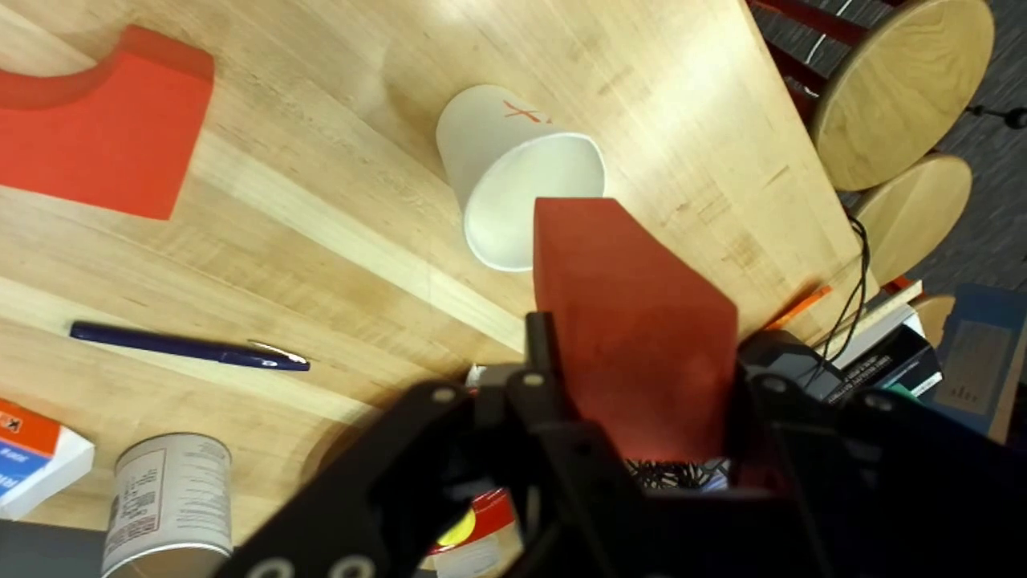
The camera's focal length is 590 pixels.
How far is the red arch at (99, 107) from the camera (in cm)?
26.1
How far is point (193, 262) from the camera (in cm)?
34.3
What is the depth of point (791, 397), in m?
0.12
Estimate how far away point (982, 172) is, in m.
2.48
